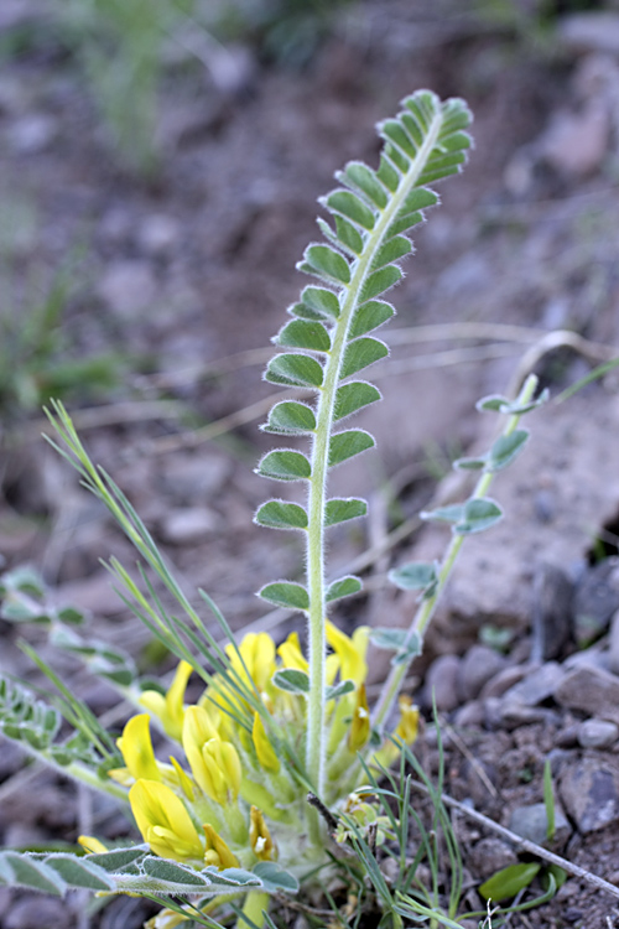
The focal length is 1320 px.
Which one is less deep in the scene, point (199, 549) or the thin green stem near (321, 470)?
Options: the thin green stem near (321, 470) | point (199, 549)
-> the thin green stem near (321, 470)
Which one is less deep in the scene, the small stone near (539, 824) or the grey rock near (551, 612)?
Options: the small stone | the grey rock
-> the small stone
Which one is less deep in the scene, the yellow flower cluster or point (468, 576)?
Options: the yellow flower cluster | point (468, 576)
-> the yellow flower cluster
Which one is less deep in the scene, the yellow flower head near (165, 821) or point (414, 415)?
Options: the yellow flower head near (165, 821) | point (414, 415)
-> the yellow flower head near (165, 821)
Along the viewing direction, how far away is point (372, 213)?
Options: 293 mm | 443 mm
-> 293 mm
